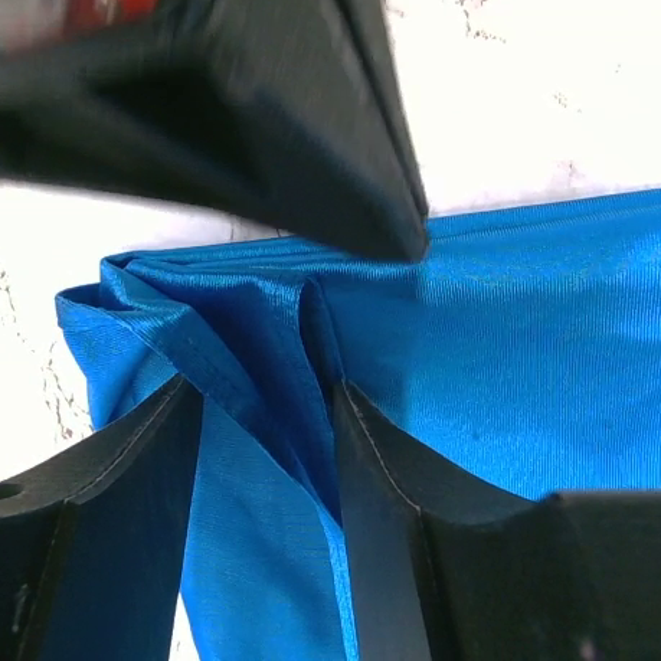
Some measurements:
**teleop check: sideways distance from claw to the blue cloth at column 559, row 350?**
7.4 centimeters right, approximately.

